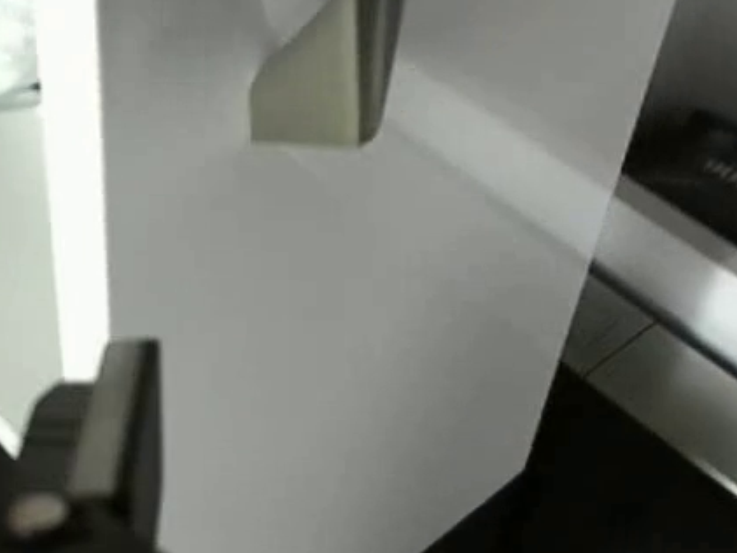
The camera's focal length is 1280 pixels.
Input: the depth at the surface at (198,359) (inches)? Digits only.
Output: 11
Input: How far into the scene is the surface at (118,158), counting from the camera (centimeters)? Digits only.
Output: 23
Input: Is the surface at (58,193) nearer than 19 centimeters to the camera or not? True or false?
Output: false
